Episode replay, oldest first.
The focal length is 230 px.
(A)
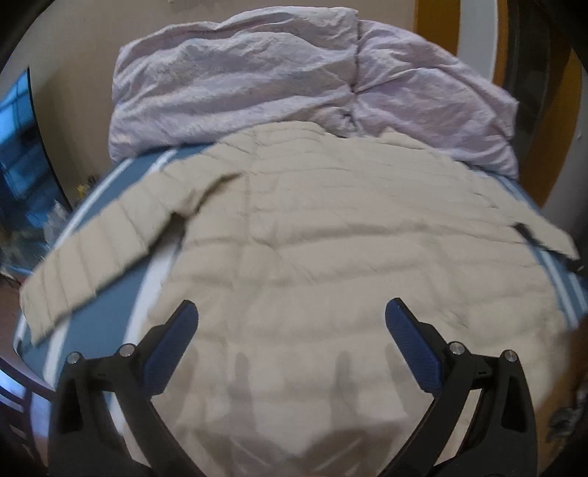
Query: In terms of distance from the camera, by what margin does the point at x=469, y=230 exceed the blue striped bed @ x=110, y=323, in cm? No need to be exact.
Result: about 7 centimeters
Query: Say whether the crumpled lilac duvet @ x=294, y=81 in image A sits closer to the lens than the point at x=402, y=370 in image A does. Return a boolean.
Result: false
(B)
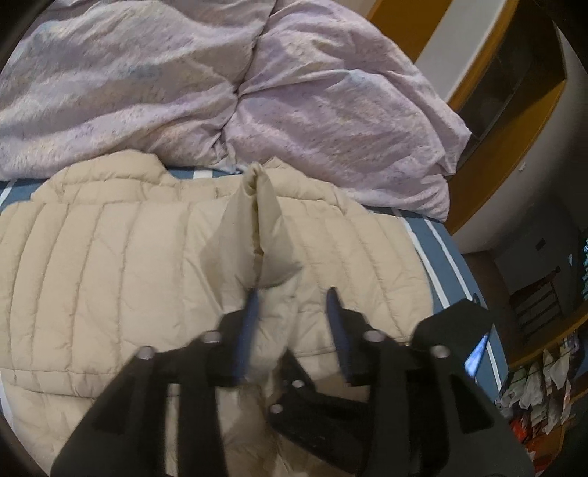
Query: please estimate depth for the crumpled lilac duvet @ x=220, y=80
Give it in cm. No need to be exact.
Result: about 25 centimeters
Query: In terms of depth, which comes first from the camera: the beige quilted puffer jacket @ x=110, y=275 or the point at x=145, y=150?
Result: the beige quilted puffer jacket @ x=110, y=275
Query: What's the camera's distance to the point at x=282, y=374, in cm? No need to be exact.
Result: about 15 centimeters
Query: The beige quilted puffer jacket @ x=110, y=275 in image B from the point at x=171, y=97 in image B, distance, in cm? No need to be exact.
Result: about 24 centimeters
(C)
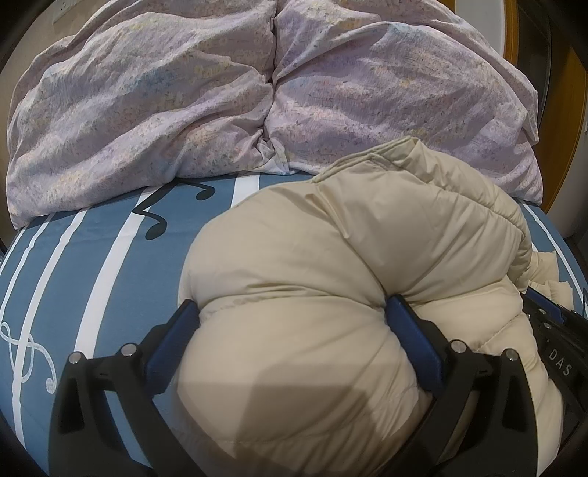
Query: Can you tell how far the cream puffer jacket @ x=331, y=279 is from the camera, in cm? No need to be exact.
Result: about 9 centimeters
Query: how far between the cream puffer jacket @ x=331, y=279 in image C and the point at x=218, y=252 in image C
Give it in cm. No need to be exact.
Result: about 5 centimeters
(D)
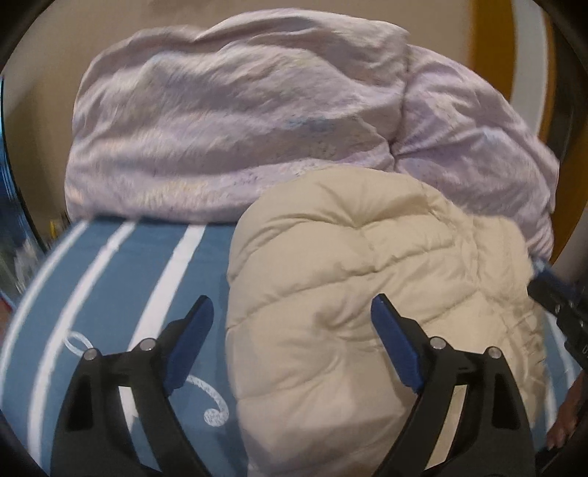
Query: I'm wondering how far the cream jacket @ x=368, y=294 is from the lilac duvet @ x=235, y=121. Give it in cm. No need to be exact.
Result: about 26 centimeters
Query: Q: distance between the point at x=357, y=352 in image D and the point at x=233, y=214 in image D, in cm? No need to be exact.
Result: about 25 centimeters
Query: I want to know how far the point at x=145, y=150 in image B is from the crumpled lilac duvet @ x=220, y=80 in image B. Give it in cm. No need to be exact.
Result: about 14 centimeters
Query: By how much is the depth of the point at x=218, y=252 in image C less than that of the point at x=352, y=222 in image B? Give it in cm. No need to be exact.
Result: 22 centimeters
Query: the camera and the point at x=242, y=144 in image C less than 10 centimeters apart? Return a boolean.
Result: false
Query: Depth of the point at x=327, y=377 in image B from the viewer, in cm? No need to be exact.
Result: about 17 centimeters
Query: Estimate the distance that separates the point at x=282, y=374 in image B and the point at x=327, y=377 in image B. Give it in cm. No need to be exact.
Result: about 5 centimeters
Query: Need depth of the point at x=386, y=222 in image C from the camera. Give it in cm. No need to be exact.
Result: about 8 centimeters
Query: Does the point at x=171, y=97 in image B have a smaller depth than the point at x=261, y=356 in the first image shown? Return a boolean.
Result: false
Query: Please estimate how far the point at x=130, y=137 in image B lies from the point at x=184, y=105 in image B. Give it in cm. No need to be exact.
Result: about 8 centimeters
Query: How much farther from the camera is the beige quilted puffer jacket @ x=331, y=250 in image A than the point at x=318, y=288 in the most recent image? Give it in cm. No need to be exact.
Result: 8 centimeters
